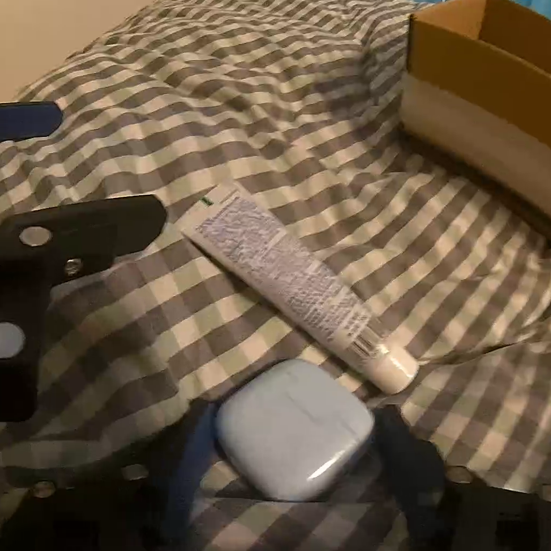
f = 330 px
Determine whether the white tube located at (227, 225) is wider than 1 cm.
Yes

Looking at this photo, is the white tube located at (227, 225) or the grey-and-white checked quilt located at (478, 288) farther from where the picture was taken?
grey-and-white checked quilt

